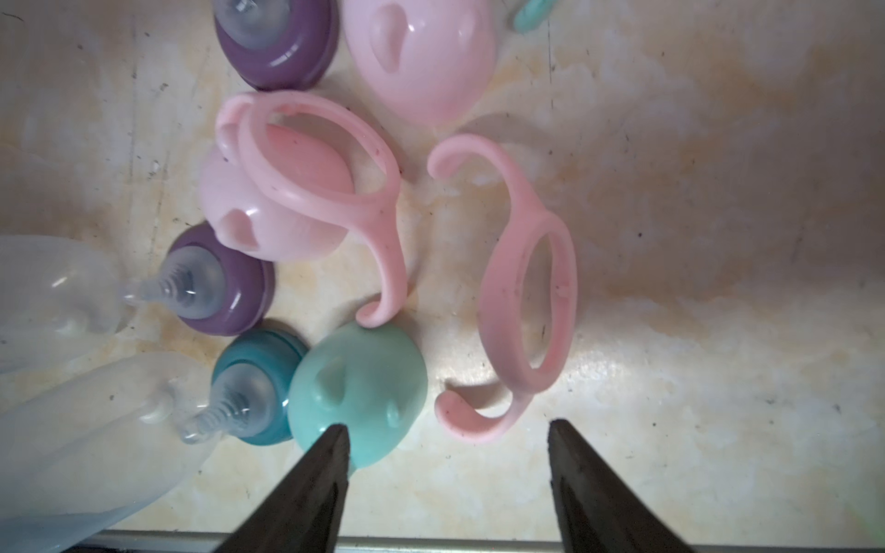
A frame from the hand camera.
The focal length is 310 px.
The teal cap near (358, 388) closer than 29 mm to the fingertips?
no

